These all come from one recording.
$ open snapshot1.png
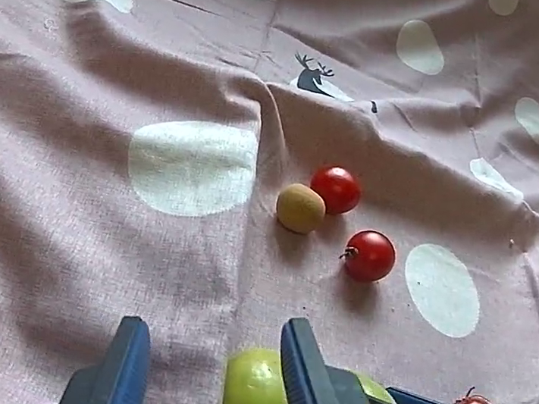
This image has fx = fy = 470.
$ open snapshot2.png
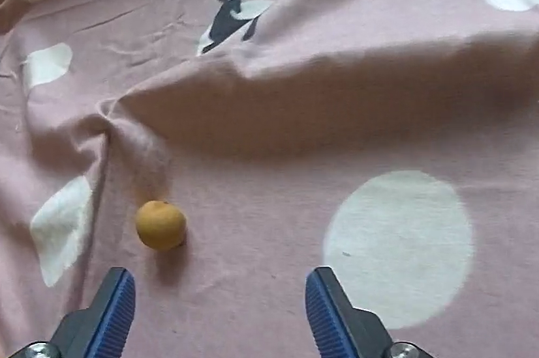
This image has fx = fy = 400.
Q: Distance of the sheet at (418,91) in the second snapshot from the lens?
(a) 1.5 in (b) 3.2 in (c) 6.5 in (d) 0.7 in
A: (c) 6.5 in
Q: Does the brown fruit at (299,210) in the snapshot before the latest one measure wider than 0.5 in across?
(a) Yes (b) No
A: (a) Yes
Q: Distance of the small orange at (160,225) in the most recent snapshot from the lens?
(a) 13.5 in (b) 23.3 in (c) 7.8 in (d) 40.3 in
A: (c) 7.8 in
